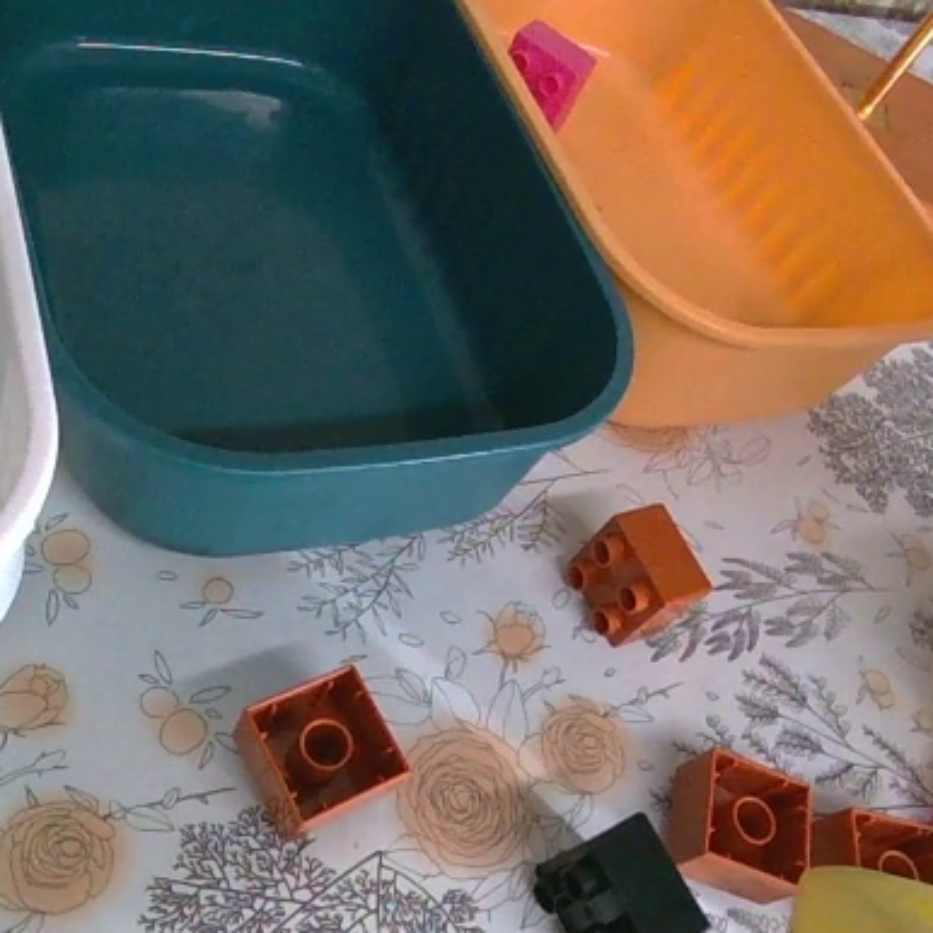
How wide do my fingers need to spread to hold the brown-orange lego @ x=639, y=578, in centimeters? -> 3.4 centimeters wide.
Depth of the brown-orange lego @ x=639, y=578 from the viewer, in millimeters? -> I'd say 275 millimeters.
